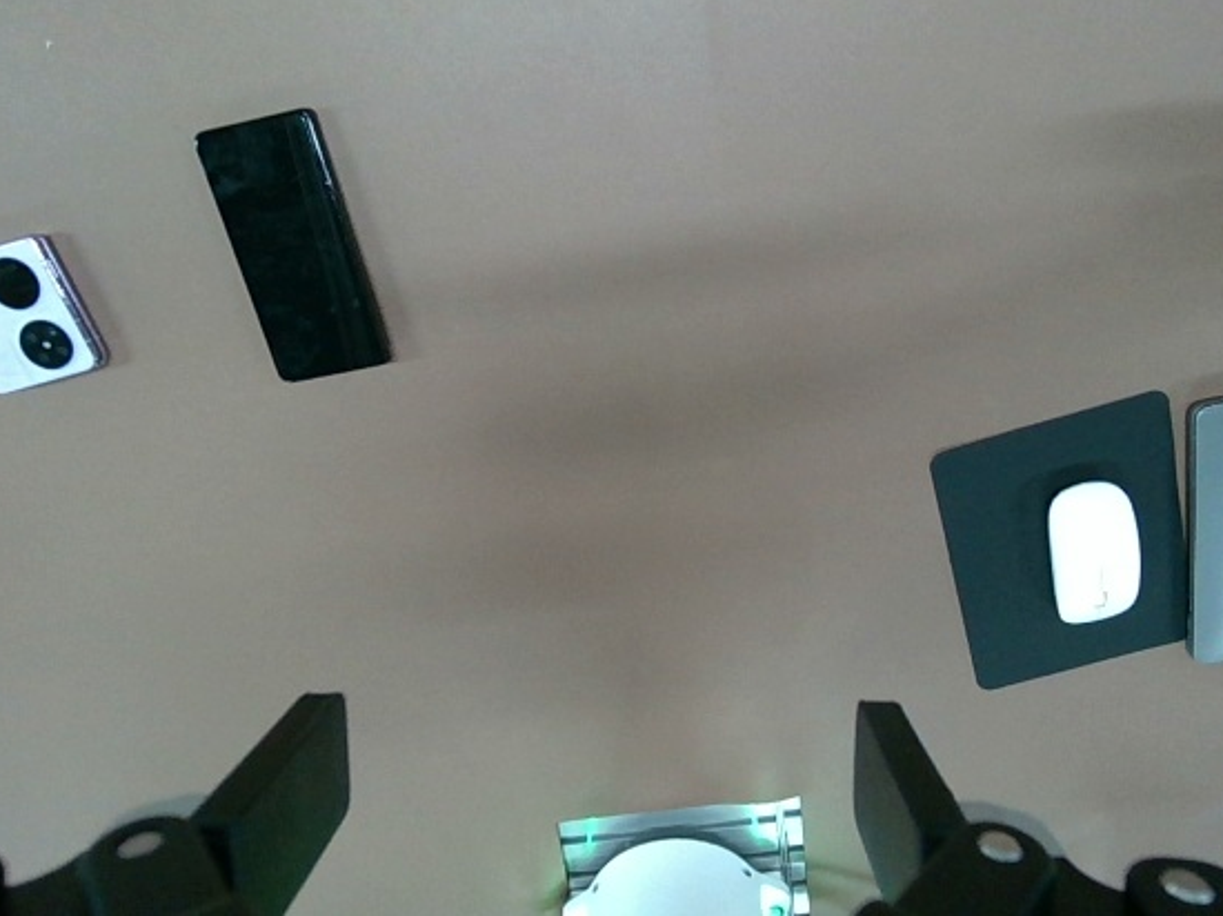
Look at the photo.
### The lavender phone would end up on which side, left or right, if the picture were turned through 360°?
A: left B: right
A

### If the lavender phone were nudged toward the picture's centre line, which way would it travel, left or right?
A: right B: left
A

